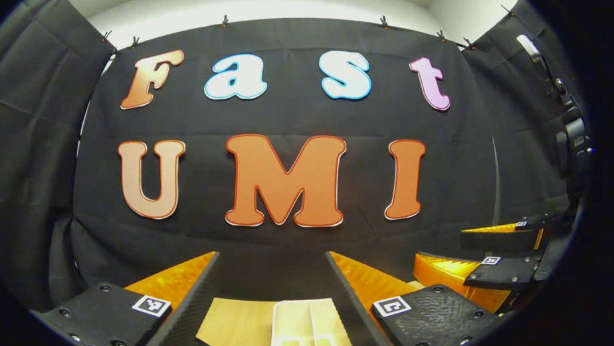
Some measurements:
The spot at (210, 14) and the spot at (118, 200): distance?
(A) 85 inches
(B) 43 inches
B
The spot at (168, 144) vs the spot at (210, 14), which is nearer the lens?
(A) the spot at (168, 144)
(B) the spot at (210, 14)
A
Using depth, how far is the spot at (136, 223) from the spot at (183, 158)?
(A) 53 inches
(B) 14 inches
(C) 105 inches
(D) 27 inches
B
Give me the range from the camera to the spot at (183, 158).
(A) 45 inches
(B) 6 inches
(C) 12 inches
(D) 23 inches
D
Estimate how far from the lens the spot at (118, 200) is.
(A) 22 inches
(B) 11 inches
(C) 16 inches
A
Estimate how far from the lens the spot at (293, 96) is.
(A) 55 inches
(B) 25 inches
B
